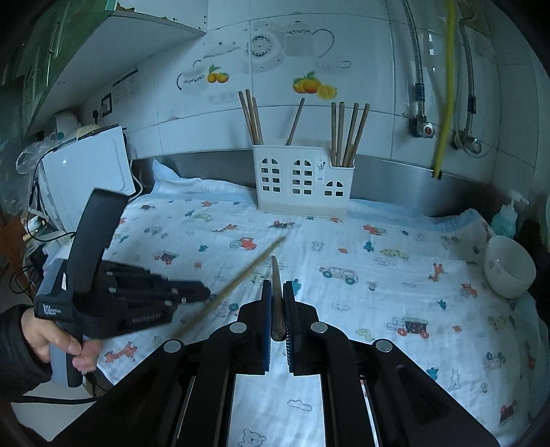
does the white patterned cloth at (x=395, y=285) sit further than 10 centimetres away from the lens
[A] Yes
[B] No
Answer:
[A] Yes
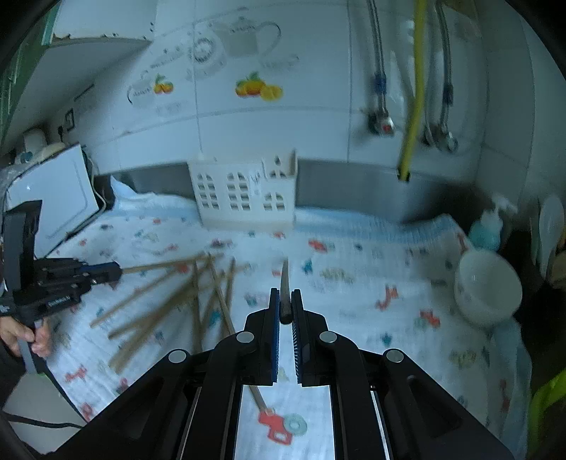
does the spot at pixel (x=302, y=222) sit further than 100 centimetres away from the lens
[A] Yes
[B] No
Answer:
[B] No
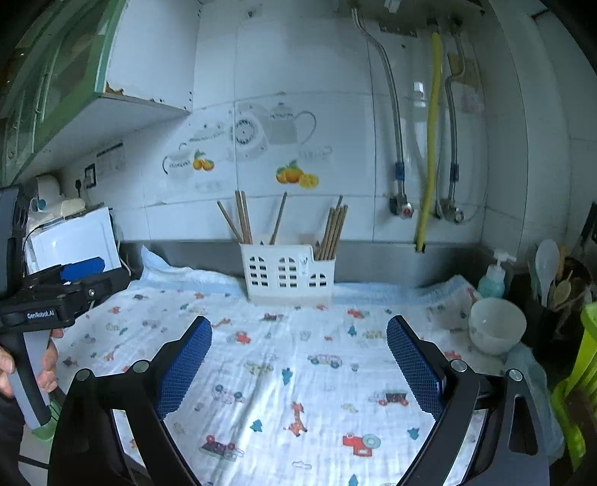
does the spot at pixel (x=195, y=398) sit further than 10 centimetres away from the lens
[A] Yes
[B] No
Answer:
[A] Yes
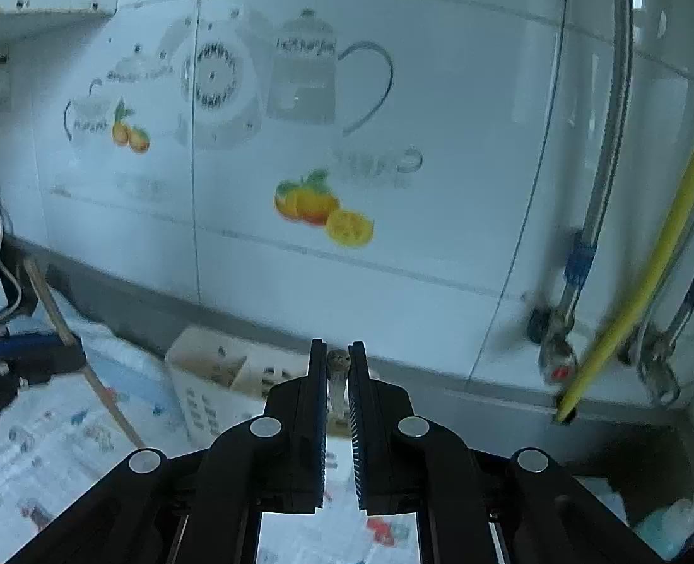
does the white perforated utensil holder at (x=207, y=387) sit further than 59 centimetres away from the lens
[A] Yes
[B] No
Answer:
[B] No
